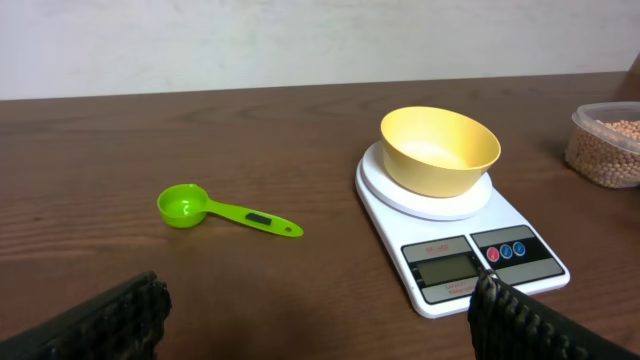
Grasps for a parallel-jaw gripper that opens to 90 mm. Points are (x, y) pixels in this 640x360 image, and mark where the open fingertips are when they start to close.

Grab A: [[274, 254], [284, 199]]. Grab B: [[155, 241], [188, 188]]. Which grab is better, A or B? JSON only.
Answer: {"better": "B", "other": "off_balance"}

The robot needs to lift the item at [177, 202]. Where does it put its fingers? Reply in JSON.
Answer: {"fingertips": [[232, 235], [255, 206]]}

